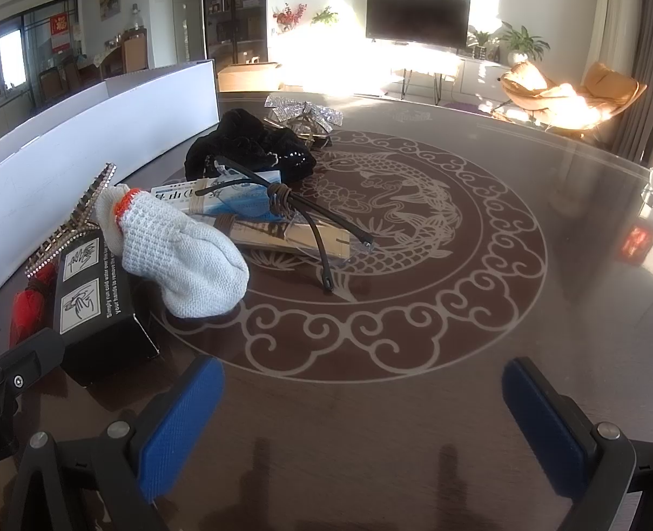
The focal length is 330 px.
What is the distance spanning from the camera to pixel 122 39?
3025 mm

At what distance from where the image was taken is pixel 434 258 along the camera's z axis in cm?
21.8

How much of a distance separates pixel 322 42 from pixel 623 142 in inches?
113.93

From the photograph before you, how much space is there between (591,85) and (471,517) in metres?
2.564

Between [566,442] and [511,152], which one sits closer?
[566,442]

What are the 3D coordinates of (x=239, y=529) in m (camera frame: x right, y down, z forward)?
(-0.040, 0.107, 0.101)

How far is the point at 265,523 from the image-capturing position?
104mm

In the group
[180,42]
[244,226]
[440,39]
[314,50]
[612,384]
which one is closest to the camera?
[612,384]

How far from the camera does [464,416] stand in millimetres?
134

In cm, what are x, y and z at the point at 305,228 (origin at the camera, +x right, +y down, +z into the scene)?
(-1.4, -2.5, 22.2)

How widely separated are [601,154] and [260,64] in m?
3.142

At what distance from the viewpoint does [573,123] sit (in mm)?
1242

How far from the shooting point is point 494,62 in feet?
7.504

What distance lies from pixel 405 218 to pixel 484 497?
202mm

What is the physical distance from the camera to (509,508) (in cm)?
9.7

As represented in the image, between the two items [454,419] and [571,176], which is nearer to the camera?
[454,419]

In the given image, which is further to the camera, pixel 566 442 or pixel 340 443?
pixel 340 443

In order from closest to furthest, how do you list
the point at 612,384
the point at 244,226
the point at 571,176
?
1. the point at 612,384
2. the point at 244,226
3. the point at 571,176

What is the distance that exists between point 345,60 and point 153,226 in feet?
10.890

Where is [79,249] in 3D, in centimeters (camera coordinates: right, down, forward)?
(-17.1, -1.1, 18.1)

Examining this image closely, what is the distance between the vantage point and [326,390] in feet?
0.496

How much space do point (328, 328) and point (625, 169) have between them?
0.583m

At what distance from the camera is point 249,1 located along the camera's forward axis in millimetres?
2683
